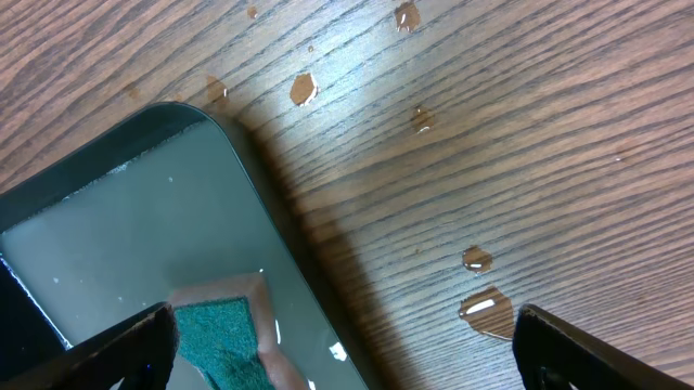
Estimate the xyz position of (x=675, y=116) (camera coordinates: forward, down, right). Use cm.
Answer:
(15.7, -3.5, 14.9)

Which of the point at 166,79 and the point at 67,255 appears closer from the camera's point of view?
the point at 166,79

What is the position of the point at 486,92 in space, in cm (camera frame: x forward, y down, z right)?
(16.2, -4.7, 6.6)

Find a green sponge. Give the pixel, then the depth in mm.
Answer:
[217,336], 186 mm

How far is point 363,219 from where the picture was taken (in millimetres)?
184

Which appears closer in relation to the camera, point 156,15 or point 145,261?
point 156,15

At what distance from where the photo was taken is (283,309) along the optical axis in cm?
19.9

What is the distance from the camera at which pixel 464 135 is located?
0.168 metres

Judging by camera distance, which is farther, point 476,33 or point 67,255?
point 67,255

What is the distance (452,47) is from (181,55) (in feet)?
0.423

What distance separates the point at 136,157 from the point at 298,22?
0.357 feet

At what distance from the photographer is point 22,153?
0.191 meters

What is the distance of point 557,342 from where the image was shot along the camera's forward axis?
0.250 feet

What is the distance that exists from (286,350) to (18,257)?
0.167 meters

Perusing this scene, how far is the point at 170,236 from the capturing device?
0.194 meters

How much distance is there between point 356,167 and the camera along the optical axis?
0.581 ft

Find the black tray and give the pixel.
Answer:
(253, 181)

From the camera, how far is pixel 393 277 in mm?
191

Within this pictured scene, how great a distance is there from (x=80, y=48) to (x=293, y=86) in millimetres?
109
